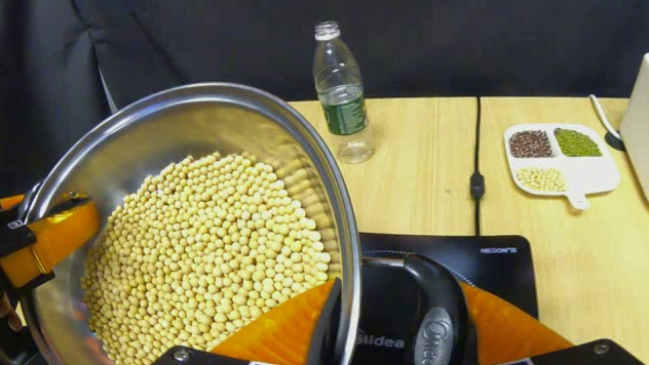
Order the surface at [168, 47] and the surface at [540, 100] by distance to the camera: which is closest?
the surface at [540, 100]

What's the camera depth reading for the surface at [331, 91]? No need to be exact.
44 centimeters

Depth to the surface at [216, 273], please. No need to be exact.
21 centimeters

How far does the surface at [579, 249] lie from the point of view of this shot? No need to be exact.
29 centimeters

